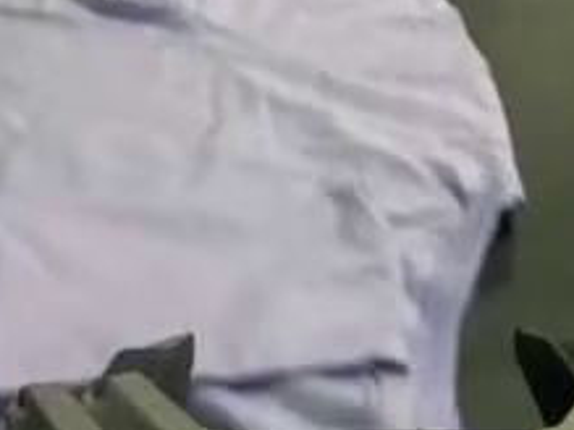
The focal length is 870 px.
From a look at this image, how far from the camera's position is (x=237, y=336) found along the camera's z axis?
1.031 ft

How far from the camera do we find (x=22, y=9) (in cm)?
50.8

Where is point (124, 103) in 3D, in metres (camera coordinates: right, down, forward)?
(-0.081, -0.056, 0.430)

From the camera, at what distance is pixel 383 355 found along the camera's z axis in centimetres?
30.2

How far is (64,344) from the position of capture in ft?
1.032

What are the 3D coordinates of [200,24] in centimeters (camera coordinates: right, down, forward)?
(-4.9, -10.8, 48.5)

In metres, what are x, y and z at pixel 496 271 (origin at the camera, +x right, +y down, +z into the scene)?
(0.082, 0.021, 0.335)

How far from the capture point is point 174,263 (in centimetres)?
34.5

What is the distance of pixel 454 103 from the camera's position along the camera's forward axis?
41.2 cm

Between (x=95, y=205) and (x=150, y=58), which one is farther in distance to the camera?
(x=150, y=58)

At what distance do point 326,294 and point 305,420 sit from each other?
0.055 metres

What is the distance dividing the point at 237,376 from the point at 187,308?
0.135ft

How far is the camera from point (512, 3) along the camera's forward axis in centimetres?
49.5

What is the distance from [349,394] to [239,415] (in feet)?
0.121

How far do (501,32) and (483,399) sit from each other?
0.249 metres

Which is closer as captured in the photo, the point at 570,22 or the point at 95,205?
the point at 95,205

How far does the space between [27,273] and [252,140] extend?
0.120 meters

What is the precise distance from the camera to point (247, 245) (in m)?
0.350

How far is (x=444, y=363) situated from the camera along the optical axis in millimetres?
302

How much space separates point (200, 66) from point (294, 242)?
0.475 feet
